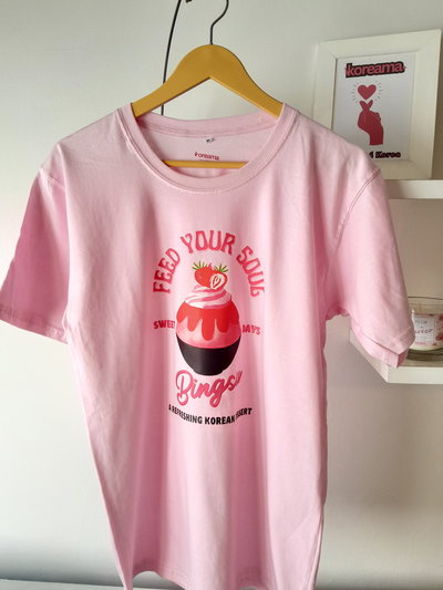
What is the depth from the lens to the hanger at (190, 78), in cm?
60.6
